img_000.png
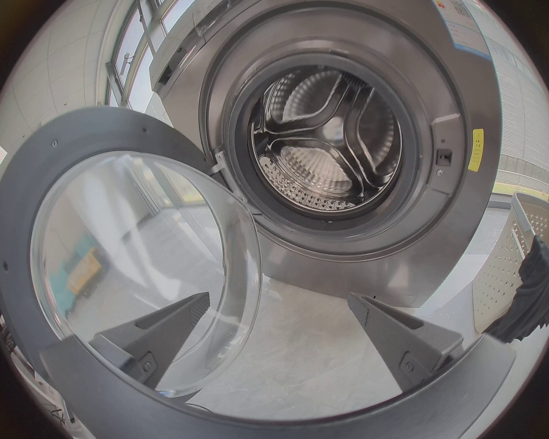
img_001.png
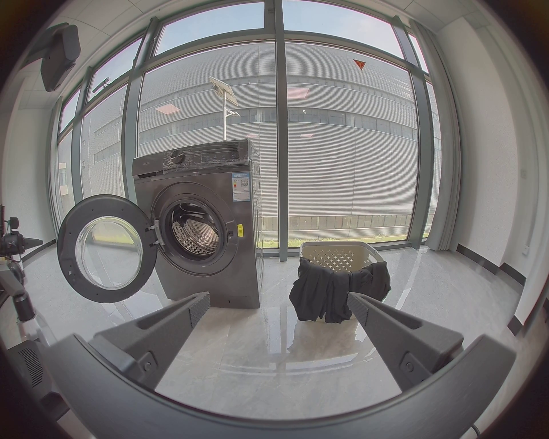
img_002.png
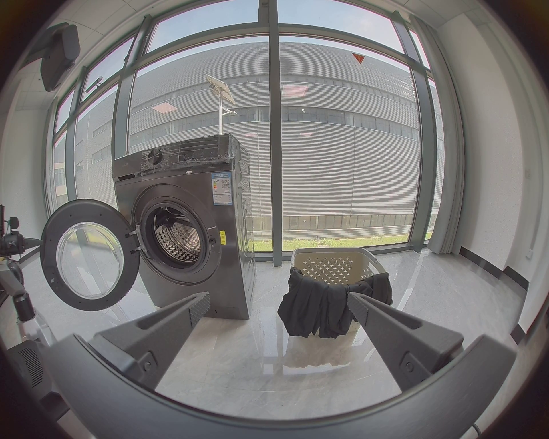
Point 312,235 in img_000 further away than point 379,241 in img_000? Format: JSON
{"result": true}
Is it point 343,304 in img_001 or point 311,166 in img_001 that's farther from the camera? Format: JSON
{"result": "point 311,166 in img_001"}
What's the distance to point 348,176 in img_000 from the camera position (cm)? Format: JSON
{"result_cm": 46.7}
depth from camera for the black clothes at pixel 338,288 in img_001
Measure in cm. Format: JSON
{"result_cm": 52.4}
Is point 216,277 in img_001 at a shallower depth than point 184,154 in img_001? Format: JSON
{"result": false}
